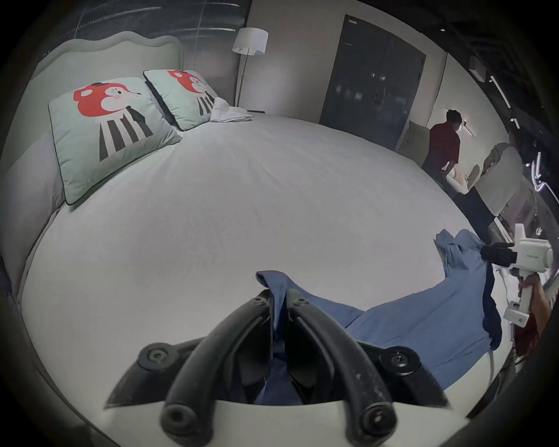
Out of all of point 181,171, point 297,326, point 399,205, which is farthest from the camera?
point 399,205

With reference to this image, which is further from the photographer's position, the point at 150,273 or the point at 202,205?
the point at 202,205

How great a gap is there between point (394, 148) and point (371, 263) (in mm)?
3104

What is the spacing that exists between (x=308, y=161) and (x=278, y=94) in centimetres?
228.9

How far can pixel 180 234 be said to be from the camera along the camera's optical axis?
8.06 inches

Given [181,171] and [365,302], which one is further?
[181,171]

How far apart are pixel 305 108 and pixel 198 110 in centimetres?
209.1

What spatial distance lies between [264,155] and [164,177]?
25.9 centimetres

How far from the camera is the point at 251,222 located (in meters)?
0.244

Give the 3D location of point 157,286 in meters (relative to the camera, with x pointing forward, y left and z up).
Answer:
(0.148, 0.141, -0.072)

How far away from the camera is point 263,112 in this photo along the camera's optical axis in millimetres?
1355

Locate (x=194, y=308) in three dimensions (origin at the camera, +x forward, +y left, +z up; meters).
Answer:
(0.144, 0.088, -0.088)

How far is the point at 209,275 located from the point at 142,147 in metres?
0.419

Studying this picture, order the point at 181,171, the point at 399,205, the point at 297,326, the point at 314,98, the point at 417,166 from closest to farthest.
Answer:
the point at 297,326
the point at 181,171
the point at 399,205
the point at 417,166
the point at 314,98

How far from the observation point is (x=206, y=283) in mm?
167

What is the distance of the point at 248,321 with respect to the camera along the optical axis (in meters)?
0.071

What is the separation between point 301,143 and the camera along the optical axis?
56.2 cm

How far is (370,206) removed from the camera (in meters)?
0.335

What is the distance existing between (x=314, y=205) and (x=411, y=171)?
83.4 cm

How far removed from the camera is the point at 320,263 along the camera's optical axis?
21.2 centimetres

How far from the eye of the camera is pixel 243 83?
1.824 meters

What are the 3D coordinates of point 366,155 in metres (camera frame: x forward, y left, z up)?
(0.650, -0.395, 0.314)
